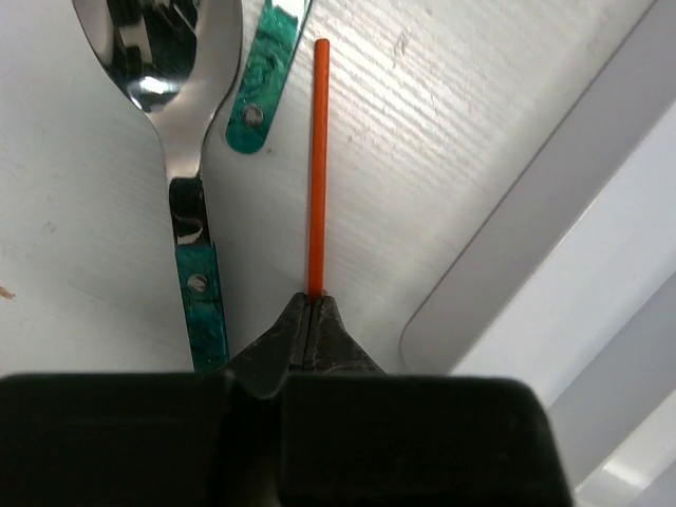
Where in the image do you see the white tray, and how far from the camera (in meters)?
(548,243), 0.116 meters

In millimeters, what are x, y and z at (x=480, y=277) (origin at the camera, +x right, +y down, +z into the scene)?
(49, 6, 136)

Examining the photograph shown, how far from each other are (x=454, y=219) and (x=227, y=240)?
79 millimetres

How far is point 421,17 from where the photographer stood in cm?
12.3

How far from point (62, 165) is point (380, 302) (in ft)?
0.37

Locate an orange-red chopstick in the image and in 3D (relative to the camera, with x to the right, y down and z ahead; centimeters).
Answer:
(317, 158), at (-0.4, -3.1, 13.2)

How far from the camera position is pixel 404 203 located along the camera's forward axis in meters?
0.14

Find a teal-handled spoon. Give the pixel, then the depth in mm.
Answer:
(189, 158), 128 mm

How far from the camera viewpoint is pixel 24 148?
0.404ft

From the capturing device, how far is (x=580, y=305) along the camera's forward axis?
16.1 cm

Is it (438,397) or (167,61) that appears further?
(167,61)

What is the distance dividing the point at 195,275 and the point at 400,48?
0.10 metres

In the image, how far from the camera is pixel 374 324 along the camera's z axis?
0.514ft

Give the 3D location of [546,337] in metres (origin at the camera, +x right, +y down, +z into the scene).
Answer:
(0.087, 0.032, 0.165)

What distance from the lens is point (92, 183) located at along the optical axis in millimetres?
128

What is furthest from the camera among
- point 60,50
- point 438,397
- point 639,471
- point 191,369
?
point 639,471

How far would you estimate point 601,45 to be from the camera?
5.16 inches

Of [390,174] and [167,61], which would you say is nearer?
[167,61]

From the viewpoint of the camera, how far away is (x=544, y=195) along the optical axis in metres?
0.13

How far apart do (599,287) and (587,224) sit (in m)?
0.03
